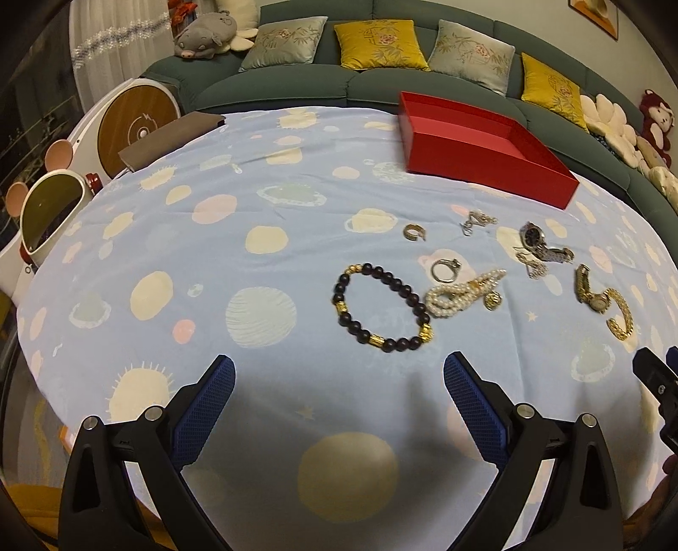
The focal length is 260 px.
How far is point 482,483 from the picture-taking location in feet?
0.32

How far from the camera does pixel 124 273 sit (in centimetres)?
18.5

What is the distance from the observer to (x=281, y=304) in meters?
0.17

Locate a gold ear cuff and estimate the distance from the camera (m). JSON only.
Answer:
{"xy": [413, 232], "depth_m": 0.213}

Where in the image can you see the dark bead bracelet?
[381, 311]

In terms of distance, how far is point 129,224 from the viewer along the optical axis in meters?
0.23

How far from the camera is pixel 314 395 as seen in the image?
5.29 inches

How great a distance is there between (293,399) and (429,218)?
0.612 feet

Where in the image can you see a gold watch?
[589,296]

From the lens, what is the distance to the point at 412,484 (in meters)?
0.10

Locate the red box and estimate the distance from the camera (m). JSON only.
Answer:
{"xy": [487, 165], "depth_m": 0.242}

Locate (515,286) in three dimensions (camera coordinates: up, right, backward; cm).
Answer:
(-0.1, 14.1, -17.9)

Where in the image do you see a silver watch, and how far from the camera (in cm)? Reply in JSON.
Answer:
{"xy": [542, 246], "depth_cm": 19.2}

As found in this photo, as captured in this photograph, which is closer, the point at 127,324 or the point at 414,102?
the point at 127,324

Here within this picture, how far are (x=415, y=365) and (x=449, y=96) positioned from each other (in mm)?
1003

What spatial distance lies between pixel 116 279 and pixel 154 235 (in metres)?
0.06

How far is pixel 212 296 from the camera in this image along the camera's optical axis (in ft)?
0.56

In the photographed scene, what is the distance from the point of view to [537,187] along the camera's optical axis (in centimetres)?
24.1

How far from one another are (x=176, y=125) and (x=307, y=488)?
2.016 ft

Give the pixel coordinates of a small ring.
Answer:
[445, 269]

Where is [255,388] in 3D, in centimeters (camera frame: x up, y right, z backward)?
(-5.9, -4.8, -13.6)

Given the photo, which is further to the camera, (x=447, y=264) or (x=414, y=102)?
(x=414, y=102)
